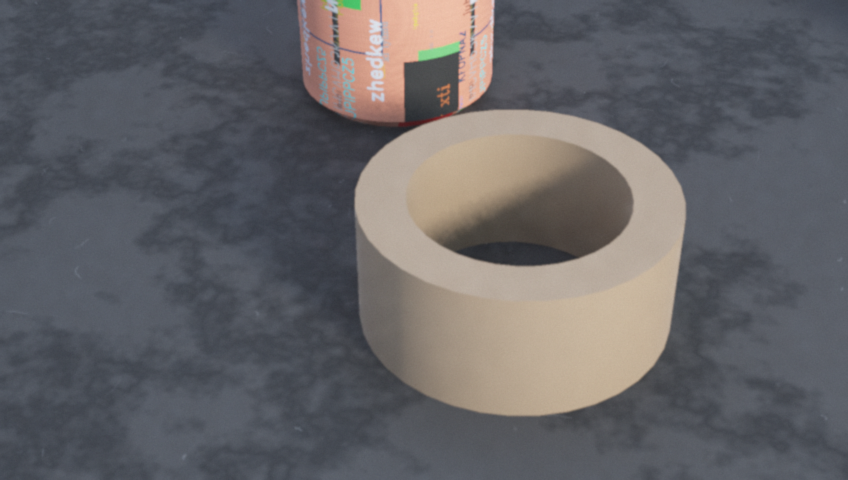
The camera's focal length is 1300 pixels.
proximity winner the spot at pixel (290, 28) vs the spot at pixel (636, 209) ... spot at pixel (636, 209)
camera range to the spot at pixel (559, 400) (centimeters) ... 41.8
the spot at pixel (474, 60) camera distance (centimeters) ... 55.2
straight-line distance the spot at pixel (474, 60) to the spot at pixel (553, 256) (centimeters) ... 10.8
